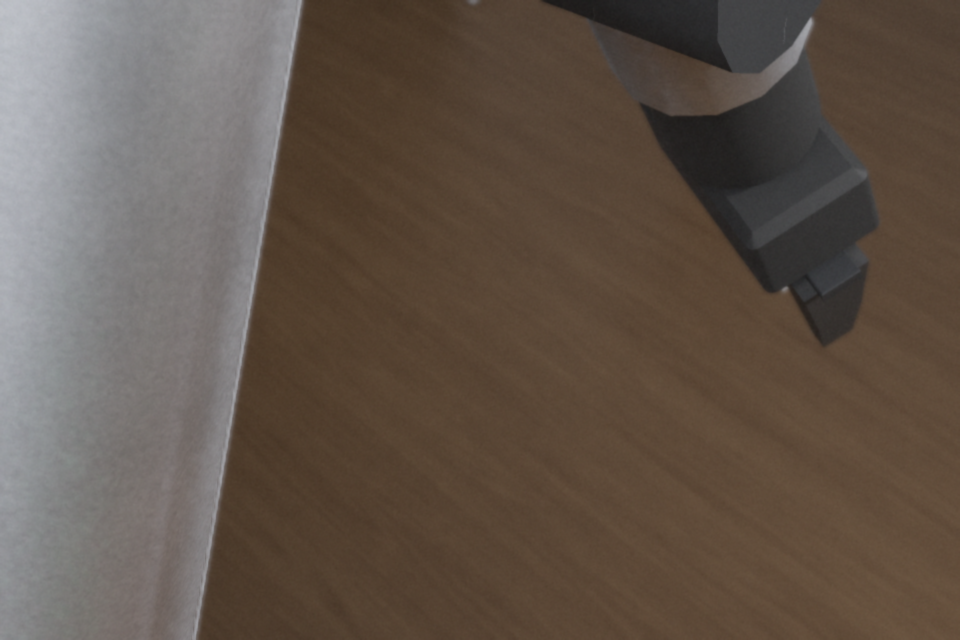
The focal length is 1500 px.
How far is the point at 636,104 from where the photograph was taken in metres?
2.490

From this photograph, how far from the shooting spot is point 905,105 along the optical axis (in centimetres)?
251.2

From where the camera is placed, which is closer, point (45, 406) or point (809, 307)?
point (45, 406)

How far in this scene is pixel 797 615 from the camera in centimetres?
167.2

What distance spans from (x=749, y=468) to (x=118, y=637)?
1655 mm

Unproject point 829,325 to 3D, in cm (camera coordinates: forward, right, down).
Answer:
(55.7, 13.0, 0.2)

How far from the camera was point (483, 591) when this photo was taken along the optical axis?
1.685 meters

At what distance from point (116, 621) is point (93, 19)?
0.330 feet

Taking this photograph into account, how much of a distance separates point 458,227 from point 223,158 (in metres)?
2.001

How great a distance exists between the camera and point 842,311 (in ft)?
1.796

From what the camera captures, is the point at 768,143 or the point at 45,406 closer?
the point at 45,406

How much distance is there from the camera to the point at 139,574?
241 millimetres

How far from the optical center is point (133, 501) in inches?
9.16

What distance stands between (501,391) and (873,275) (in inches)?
23.60

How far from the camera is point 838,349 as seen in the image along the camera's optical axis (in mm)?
2025

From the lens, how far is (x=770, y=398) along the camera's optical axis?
194.5 cm

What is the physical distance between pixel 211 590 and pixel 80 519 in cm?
149.2

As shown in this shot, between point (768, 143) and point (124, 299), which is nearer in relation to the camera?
point (124, 299)

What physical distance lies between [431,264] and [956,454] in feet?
2.493

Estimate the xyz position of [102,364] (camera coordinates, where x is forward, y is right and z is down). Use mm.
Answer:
(217, -55, 6)

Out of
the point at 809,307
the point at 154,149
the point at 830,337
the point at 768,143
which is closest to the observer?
the point at 154,149

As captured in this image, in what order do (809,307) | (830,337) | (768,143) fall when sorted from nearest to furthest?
(768,143) → (809,307) → (830,337)

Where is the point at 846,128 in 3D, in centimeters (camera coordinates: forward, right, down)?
(245.2, 60.1, -31.4)
